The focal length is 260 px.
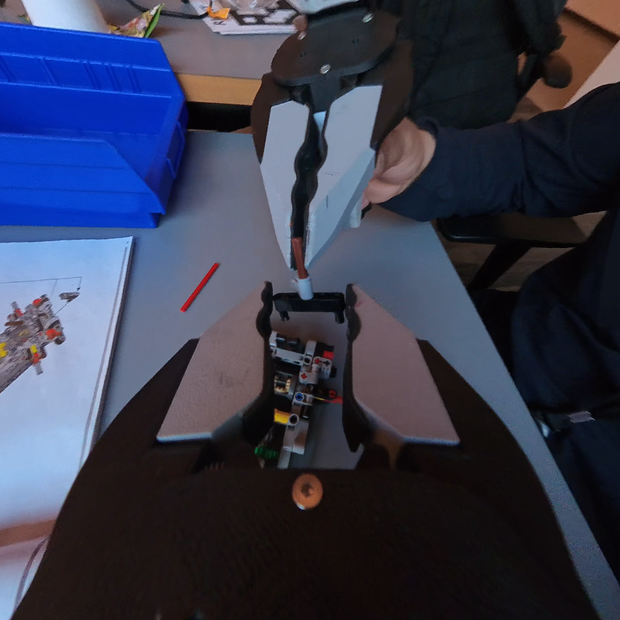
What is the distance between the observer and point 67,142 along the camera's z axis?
0.653 ft

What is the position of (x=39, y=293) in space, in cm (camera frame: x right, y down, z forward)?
(-24.6, -1.5, 23.7)

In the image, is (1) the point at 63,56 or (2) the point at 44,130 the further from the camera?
(2) the point at 44,130

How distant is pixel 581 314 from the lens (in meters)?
0.249

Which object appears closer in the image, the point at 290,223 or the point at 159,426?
the point at 159,426

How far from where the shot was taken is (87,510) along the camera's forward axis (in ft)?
0.166

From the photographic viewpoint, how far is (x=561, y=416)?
0.234 metres

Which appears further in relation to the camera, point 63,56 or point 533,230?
point 533,230

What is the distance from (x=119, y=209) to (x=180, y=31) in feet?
1.180

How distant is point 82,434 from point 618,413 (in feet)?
1.348

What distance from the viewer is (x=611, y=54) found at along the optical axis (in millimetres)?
1926

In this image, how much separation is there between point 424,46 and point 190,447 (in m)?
1.076

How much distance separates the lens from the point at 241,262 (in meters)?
0.284

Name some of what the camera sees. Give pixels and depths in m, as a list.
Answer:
- light grey sleeve (305,286): 0.131 m
- grey table (214,201): 0.326 m
- open instruction booklet (50,352): 0.212 m
- brown axle (298,253): 0.122 m

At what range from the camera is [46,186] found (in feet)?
0.766

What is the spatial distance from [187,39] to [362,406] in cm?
57.8

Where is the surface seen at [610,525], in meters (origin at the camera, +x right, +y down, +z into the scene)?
(0.254, 0.182, 0.219)

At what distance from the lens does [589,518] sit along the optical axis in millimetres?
234
